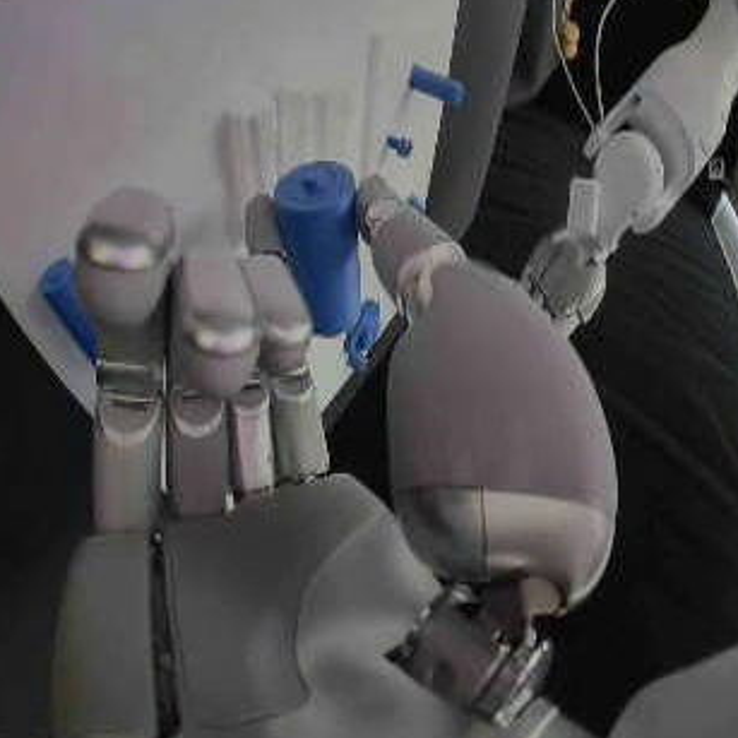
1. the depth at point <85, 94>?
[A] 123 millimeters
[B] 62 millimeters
B
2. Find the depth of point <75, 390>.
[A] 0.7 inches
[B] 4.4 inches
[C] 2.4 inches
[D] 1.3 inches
B
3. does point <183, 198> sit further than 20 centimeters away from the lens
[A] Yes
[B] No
B
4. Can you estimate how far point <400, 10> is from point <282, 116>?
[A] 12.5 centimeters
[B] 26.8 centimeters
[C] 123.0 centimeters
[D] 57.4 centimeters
A
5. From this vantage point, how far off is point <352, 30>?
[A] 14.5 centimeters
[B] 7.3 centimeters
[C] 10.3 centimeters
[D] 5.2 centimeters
A
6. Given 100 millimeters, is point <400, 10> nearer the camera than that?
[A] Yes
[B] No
B
